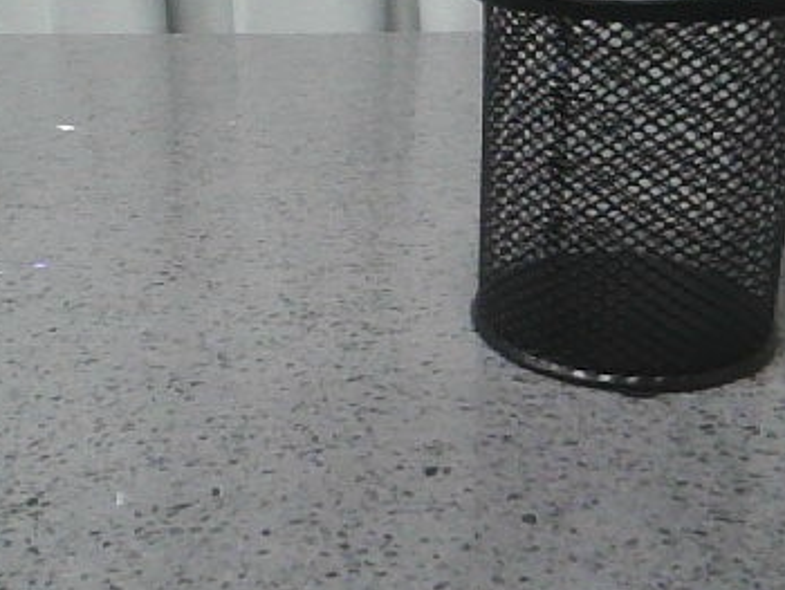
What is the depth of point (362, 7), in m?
0.672
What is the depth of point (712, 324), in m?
0.266
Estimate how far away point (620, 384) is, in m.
0.271
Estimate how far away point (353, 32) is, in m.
0.676
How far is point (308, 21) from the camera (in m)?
0.672
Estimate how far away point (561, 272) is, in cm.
26.7
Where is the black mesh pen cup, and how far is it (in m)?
(642, 151), 0.249 m
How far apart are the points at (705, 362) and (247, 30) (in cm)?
47.4
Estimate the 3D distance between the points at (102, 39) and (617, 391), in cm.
49.5
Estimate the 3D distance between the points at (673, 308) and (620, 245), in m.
0.020
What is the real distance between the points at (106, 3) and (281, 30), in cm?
10.6
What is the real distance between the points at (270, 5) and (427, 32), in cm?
9.9
